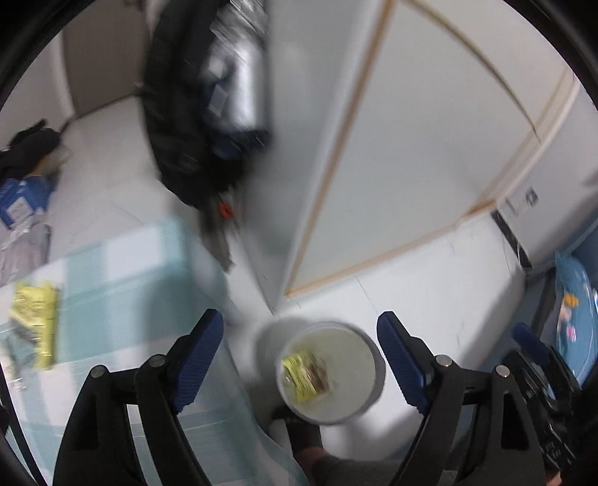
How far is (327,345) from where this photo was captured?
531 millimetres

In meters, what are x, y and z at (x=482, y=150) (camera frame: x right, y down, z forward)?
(0.393, -0.222, 0.338)

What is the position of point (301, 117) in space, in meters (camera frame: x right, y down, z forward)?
(0.002, -0.143, 0.211)

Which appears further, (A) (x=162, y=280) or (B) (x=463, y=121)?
(B) (x=463, y=121)

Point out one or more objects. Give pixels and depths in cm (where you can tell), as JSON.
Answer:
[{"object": "teal checked cover", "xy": [131, 299], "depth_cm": 18.6}, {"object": "blue box", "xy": [22, 198]}, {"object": "wood-trimmed panel", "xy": [411, 168], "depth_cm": 29.3}, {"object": "yellow wrapper", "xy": [301, 374], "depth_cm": 54.3}, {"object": "dark bag", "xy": [187, 131], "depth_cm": 26.7}, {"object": "round white trash bin", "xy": [378, 378], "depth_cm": 37.8}]

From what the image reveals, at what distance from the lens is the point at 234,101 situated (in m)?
0.214

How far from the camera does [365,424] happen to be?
1.677 feet

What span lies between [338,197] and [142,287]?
248mm

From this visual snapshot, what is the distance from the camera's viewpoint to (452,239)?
0.944 m

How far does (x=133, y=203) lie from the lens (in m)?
0.740

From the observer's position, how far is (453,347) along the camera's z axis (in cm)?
65.8

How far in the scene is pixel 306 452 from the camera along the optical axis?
37.0 centimetres

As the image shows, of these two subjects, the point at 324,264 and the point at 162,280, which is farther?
the point at 324,264

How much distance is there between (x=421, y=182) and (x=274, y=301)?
428mm

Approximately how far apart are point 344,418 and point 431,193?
465 mm

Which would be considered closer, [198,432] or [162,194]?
[198,432]

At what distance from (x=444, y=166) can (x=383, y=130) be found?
0.719 feet

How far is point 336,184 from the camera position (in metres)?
0.254
